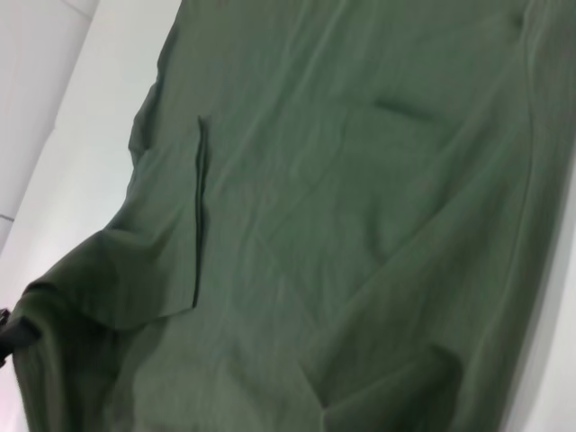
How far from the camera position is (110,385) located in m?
0.42

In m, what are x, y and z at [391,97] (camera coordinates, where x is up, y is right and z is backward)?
(0.070, 0.058, -0.319)

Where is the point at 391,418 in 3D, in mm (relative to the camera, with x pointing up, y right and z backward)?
(-86, 43, -237)

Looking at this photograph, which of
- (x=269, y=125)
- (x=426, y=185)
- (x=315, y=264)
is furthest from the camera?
(x=269, y=125)

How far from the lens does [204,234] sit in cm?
41.4

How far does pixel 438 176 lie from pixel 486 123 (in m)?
0.03

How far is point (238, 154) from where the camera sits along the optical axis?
424 mm

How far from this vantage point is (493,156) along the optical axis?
0.25 m

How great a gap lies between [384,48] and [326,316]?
0.17m

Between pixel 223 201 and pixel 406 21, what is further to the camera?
pixel 223 201

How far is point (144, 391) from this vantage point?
38.9cm

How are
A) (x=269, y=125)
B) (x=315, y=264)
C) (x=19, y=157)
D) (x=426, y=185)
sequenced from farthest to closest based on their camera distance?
(x=19, y=157) > (x=269, y=125) > (x=315, y=264) > (x=426, y=185)

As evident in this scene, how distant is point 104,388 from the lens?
1.379 feet

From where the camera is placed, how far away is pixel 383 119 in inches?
12.48

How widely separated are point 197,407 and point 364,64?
0.24 m

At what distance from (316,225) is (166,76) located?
0.35m

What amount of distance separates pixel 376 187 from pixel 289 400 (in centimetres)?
12.3

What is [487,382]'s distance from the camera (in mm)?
218

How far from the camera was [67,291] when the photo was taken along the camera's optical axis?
42.9cm

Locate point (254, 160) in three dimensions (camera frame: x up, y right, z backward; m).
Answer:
(0.043, -0.029, -0.405)

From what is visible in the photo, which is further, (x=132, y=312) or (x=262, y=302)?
(x=132, y=312)

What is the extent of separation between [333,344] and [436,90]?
145mm

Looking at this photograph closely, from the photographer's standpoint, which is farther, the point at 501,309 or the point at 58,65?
the point at 58,65
